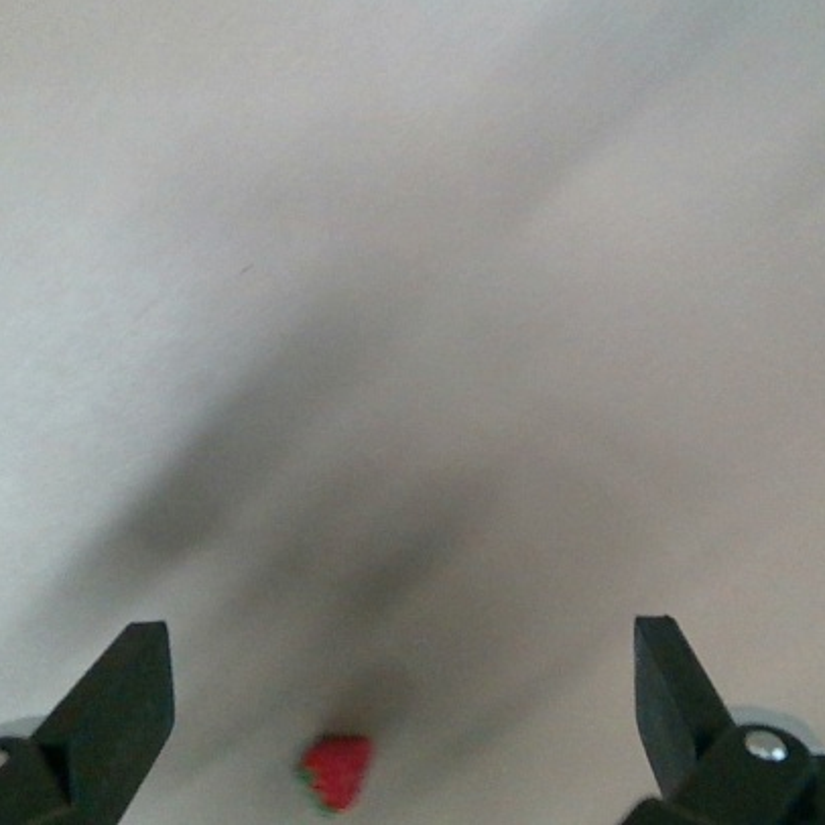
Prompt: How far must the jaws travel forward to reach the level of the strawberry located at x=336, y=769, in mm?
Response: 188

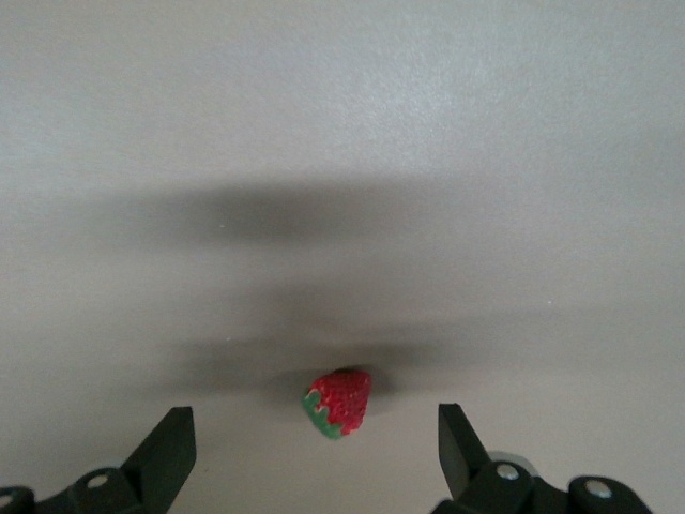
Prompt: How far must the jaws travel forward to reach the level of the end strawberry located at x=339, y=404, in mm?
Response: 37

